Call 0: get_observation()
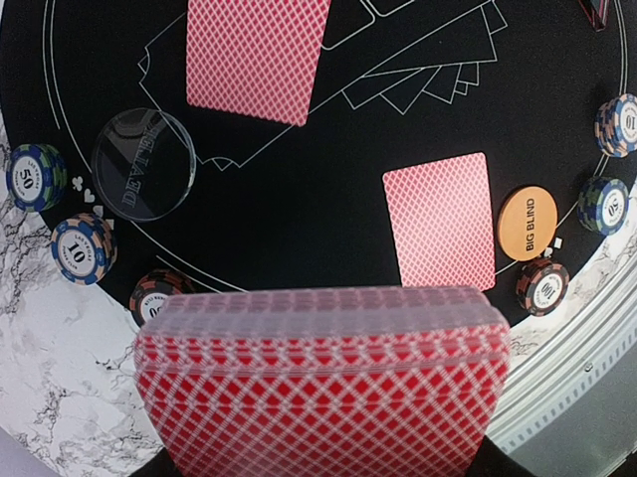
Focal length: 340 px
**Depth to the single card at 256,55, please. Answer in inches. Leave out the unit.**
5.7

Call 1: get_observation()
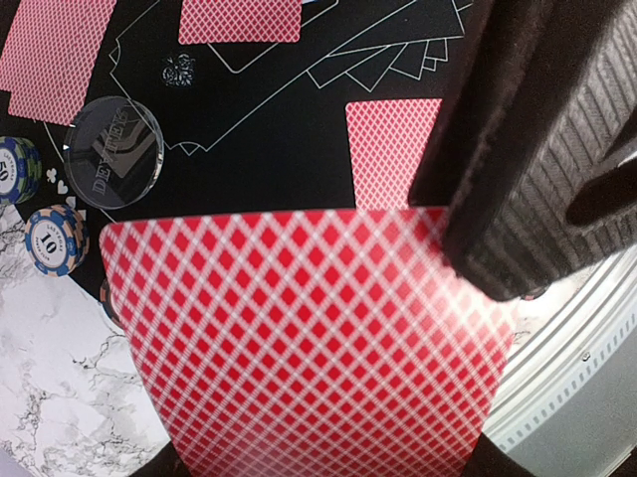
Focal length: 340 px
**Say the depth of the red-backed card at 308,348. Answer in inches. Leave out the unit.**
2.0

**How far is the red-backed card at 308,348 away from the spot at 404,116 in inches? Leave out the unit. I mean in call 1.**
5.8

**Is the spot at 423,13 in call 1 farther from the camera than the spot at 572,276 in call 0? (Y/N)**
N.

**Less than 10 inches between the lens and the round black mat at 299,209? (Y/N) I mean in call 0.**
Y.

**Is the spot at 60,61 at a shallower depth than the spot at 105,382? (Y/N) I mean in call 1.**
Y.

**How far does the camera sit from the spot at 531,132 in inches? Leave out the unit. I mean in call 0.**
6.7

